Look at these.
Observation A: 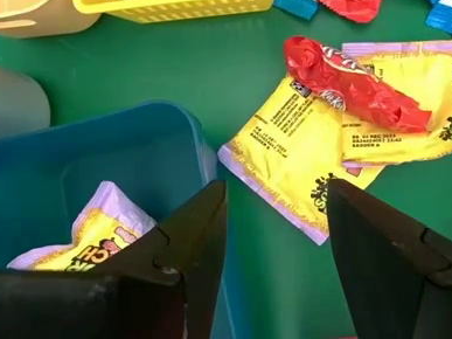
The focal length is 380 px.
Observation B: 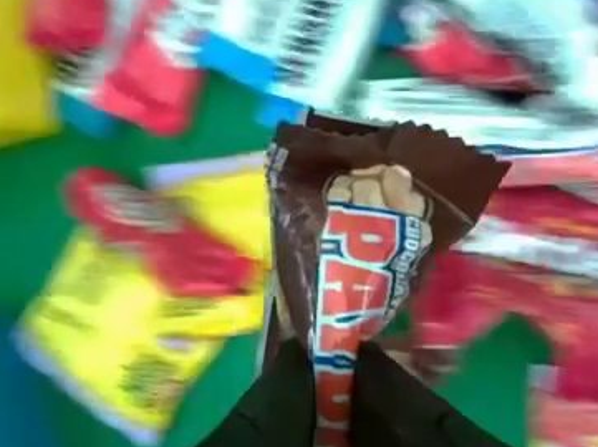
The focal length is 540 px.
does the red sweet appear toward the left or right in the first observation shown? right
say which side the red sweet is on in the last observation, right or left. left
